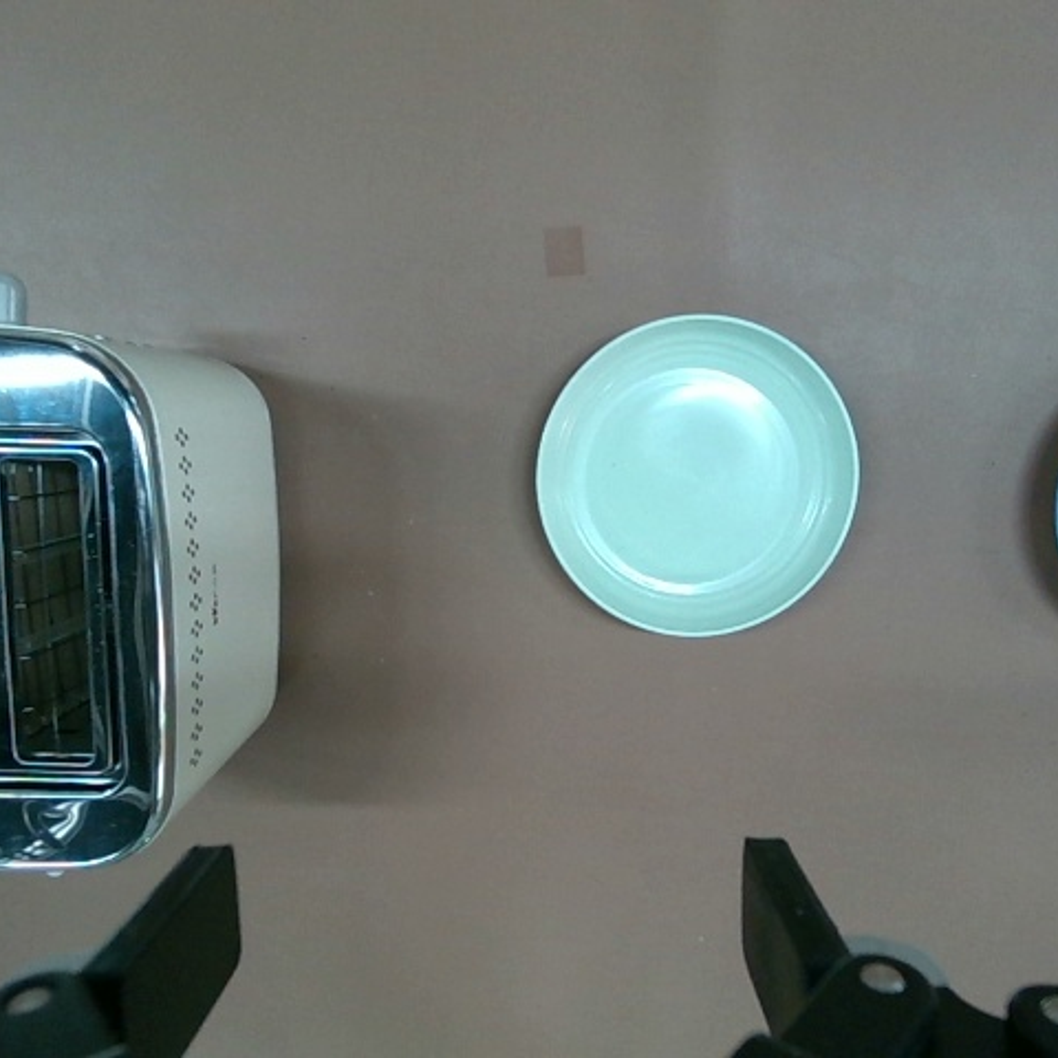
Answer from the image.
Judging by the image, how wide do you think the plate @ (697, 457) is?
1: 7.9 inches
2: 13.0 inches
1: 7.9 inches
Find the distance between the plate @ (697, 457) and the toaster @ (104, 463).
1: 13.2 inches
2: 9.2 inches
1: 13.2 inches
